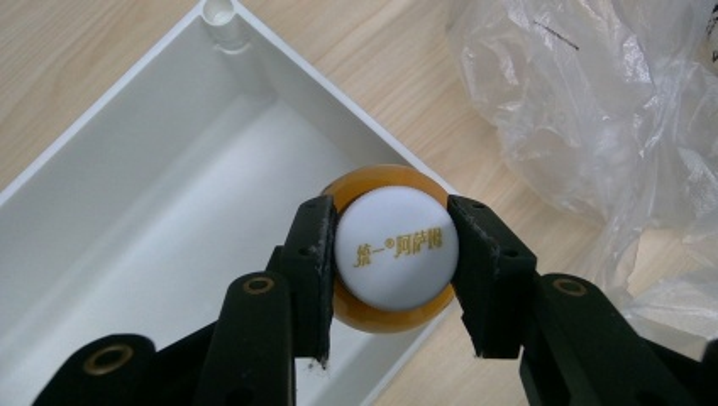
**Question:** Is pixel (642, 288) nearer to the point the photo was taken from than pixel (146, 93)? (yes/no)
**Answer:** No.

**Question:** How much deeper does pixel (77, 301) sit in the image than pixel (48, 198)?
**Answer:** 2.2 inches.

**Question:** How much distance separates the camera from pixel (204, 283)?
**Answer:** 9.9 inches.

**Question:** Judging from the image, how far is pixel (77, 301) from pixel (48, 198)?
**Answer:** 3.7 inches.

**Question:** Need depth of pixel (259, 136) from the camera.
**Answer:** 10.3 inches.

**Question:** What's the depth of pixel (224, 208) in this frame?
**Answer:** 10.1 inches.

